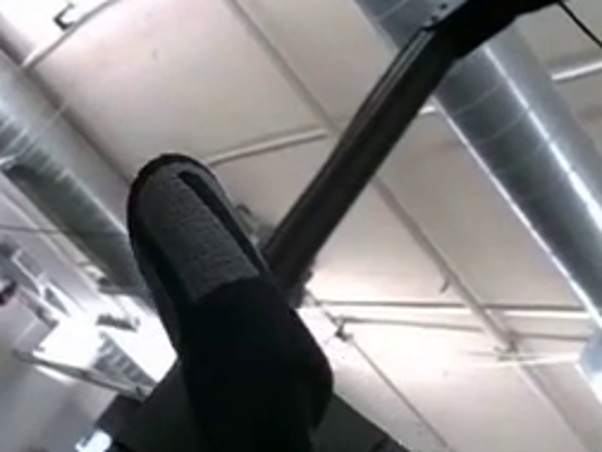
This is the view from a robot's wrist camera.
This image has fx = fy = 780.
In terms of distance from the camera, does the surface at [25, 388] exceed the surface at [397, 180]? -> yes
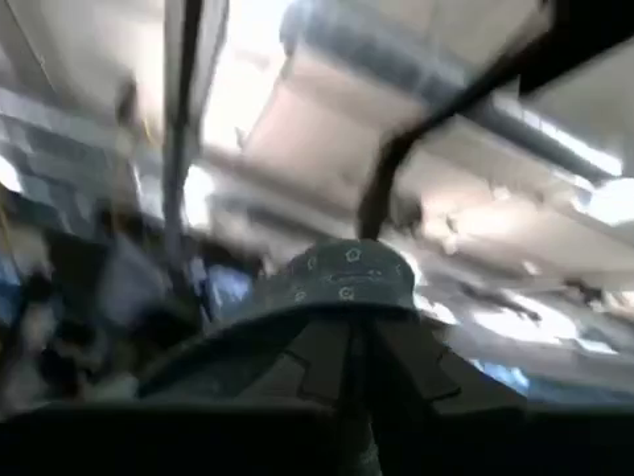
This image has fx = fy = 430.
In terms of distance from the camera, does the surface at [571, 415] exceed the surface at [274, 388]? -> no
